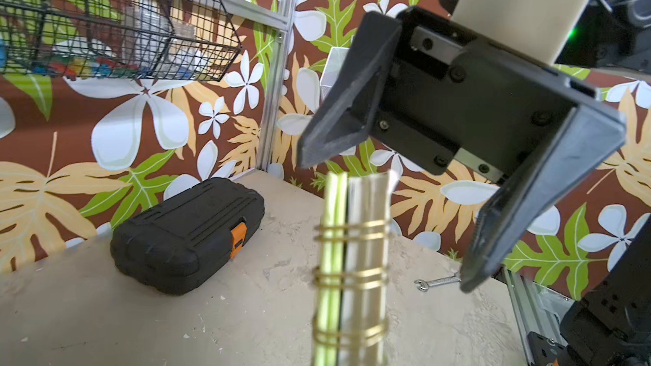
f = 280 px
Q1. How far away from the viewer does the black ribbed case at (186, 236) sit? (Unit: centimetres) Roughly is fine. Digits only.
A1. 40

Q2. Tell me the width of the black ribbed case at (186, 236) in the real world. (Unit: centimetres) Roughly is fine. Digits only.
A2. 14

